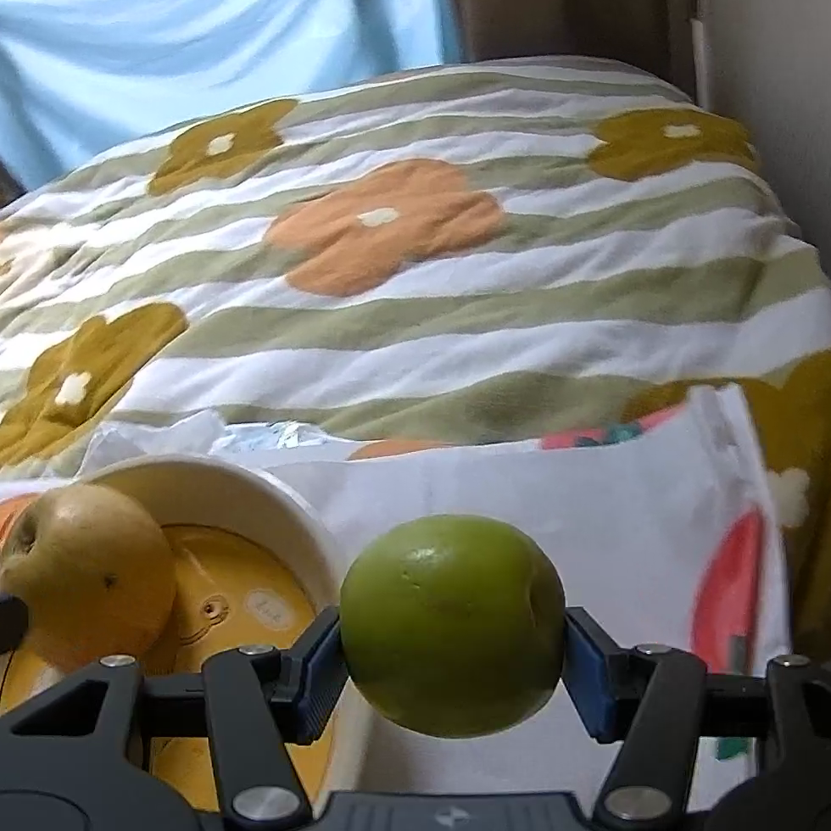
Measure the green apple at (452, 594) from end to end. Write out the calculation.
Actual span ≈ 4.6 cm
Edges: (452, 515), (452, 737)
Span in the image = 737 − 515 = 222 px
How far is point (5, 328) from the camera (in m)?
0.783
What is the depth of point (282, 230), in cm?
73.7
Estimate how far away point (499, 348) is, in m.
0.553
